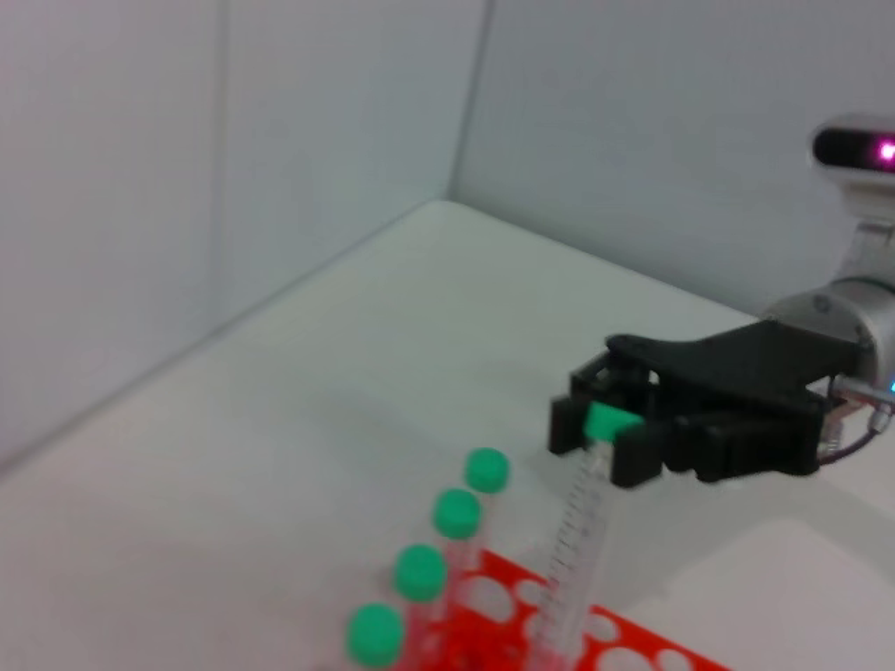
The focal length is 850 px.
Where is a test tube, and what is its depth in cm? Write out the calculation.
Location: (374, 635)
Edge pixels: (346, 636), (403, 636)
Size in pixels = 403 − 346 = 57 px
Physical size ≈ 2.1 cm
Depth = focal length × physical size / size in pixels = 850 × 2.1 / 57 = 31.3 cm
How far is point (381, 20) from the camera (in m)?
0.638
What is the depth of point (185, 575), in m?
0.454
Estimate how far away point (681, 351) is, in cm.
37.4
